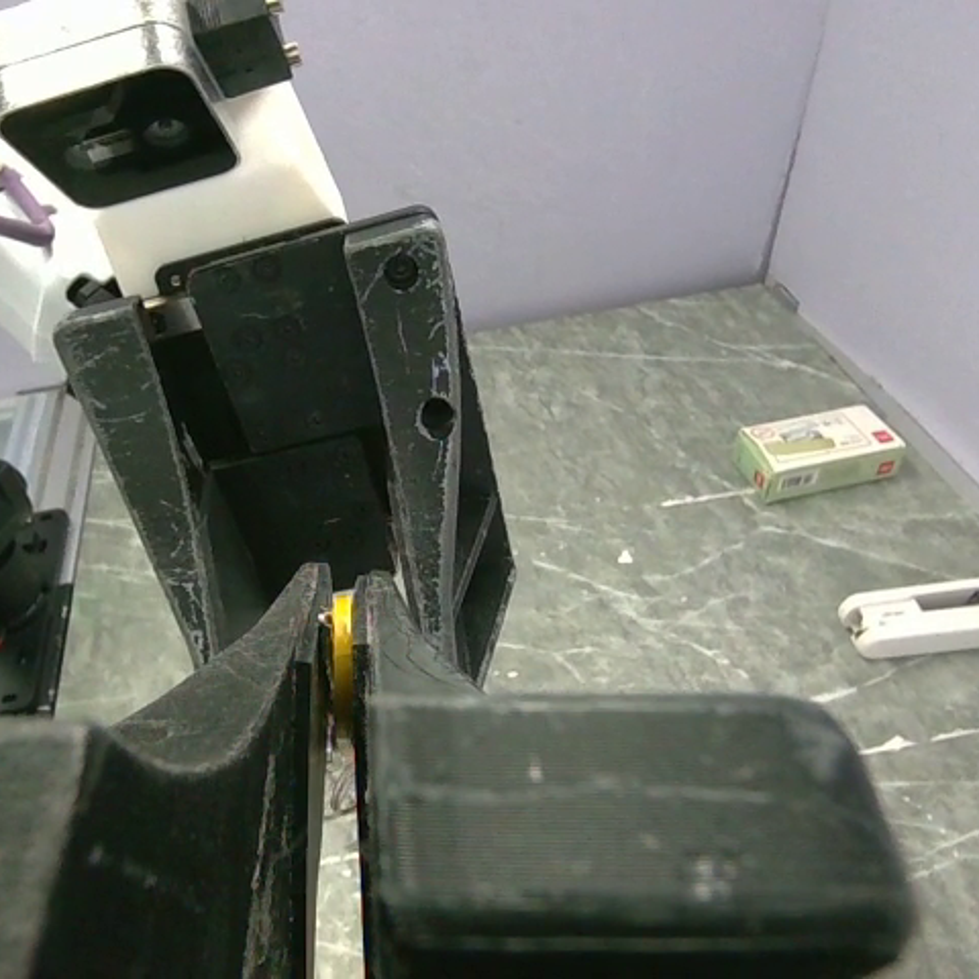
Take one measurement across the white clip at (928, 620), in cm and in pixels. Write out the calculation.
Actual size ≈ 4.3 cm
Opposite edges: (925, 586), (932, 652)
Size in the image = sqrt((932 - 925)^2 + (652 - 586)^2) = 66 px
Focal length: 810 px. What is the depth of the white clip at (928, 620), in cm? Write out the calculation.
Distance = focal length * actual size / size in the image = 810 * 4.3 / 66 = 52.8 cm
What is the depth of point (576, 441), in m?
0.709
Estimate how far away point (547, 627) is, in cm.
57.5
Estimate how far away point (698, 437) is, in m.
0.697
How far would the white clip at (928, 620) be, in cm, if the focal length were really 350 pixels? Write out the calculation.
Distance = focal length * actual size / size in the image = 350 * 4.3 / 66 = 22.8 cm
